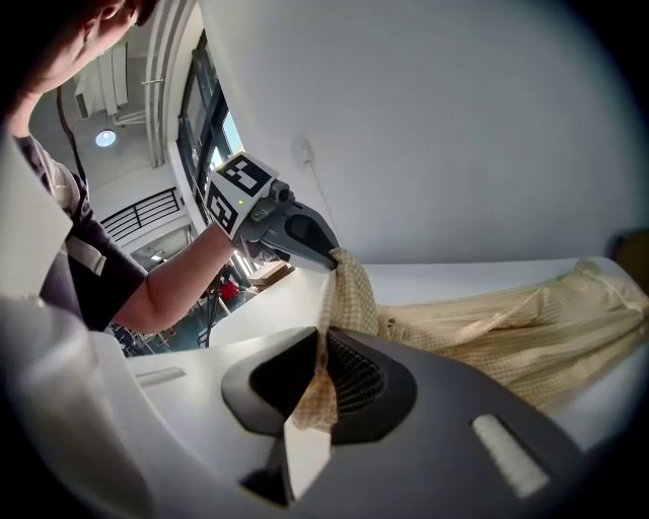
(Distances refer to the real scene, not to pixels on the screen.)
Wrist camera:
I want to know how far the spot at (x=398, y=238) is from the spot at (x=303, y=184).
0.451 m

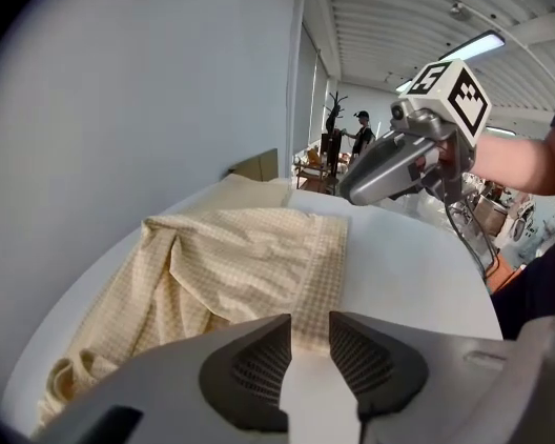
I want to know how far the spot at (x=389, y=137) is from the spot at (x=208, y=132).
0.615 m

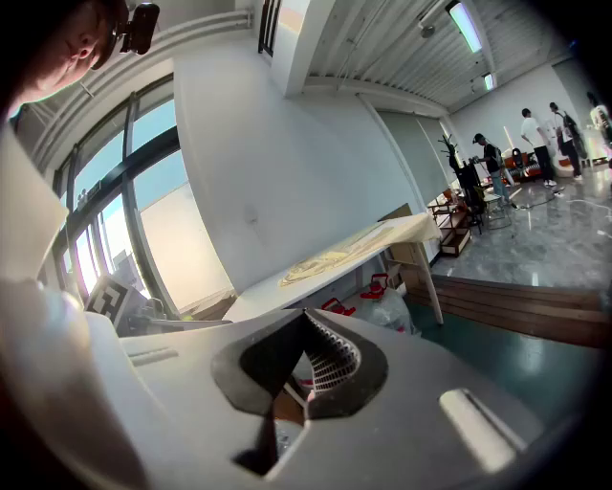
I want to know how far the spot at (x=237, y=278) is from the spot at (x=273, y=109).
1.677 m

